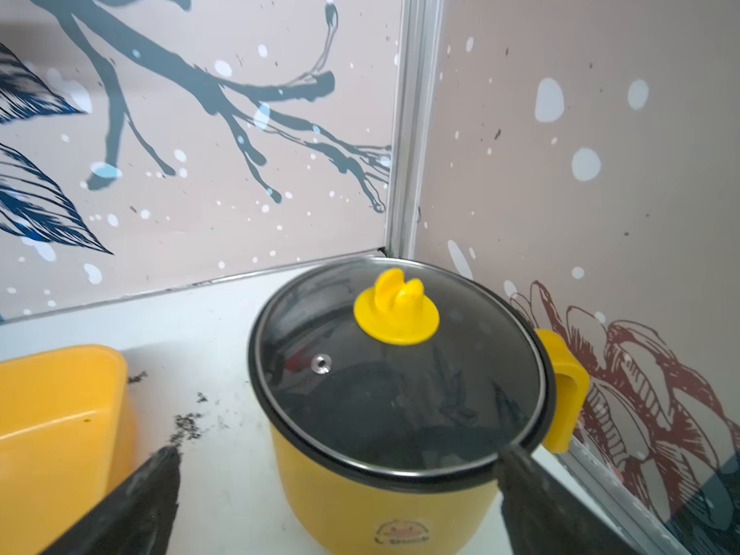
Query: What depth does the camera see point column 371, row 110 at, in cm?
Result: Depth: 47.5cm.
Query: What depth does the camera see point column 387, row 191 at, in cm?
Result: Depth: 54.7cm.
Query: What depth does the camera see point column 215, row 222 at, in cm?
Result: Depth: 45.4cm.
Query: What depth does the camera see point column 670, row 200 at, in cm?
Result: Depth: 23.2cm.
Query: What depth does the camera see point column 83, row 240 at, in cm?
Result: Depth: 38.9cm.
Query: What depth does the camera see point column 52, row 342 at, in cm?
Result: Depth: 33.0cm.
